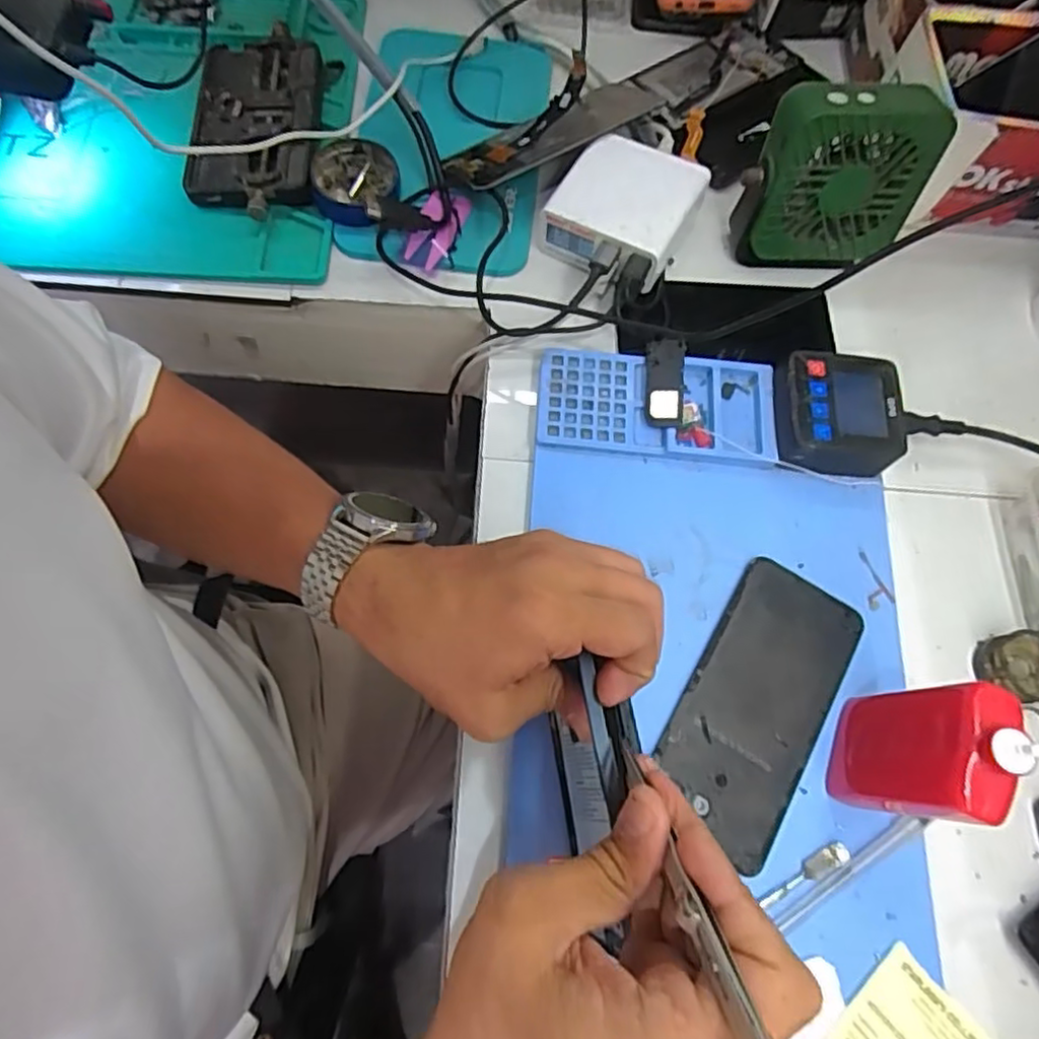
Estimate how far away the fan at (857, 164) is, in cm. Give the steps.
Endpoints: (735, 258), (950, 109)
Actual size ≈ 17.1 cm
Size in the image = √((950 - 735)² + (258 - 109)²) = 262 px
Focal length ≈ 660 px
Distance from the camera = focal length × actual size / size in the image = 660 × 17.1 / 262 = 43.1 cm
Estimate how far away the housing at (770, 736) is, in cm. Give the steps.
Endpoints: (846, 604), (727, 856)
Actual size ≈ 15.5 cm
Size in the image = √((846 - 727)² + (856 - 604)²) = 279 px
Distance from the camera = focal length × actual size / size in the image = 660 × 15.5 / 279 = 36.7 cm
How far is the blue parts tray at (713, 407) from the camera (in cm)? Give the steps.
Endpoints: (536, 395), (774, 416)
Actual size ≈ 15.2 cm
Size in the image = √((774 - 536)² + (416 - 395)²) = 239 px
Distance from the camera = focal length × actual size / size in the image = 660 × 15.2 / 239 = 42.0 cm
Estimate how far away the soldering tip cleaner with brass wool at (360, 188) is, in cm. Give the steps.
Endpoints: (354, 137), (354, 227)
Actual size ≈ 6.3 cm
Size in the image = 227 - 137 = 90 px
Distance from the camera = focal length × actual size / size in the image = 660 × 6.3 / 90 = 46.2 cm
